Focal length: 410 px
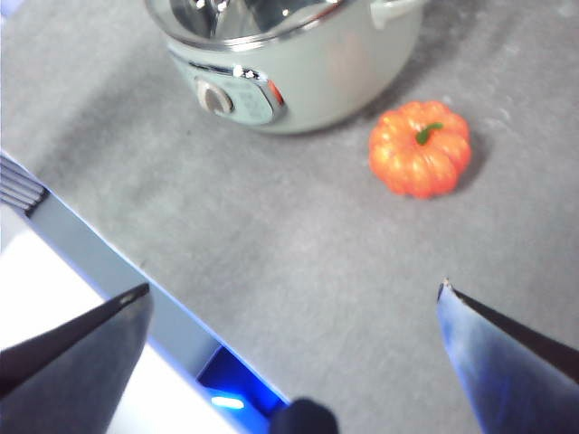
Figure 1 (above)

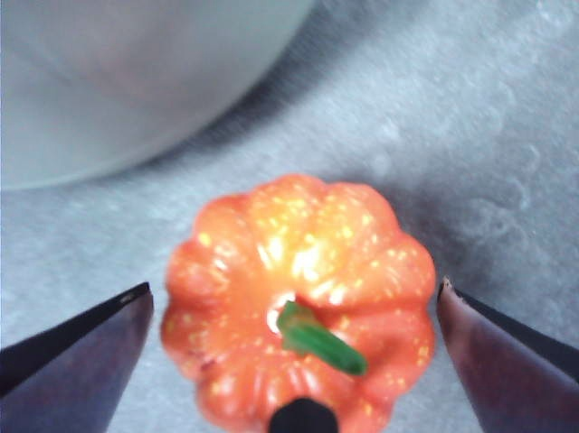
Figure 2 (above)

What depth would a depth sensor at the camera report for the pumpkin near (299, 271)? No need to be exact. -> approx. 105 mm
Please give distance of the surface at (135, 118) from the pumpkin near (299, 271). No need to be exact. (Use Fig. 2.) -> approx. 93 mm
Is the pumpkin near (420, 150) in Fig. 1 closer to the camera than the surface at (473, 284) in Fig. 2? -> no
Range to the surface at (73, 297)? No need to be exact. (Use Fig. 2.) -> approx. 174 mm
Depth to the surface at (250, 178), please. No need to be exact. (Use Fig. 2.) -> approx. 173 mm
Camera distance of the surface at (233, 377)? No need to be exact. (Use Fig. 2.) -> approx. 103 mm
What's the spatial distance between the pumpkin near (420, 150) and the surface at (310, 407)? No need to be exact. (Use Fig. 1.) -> approx. 209 mm
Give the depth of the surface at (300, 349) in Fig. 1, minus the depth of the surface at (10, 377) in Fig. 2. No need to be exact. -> 287 mm
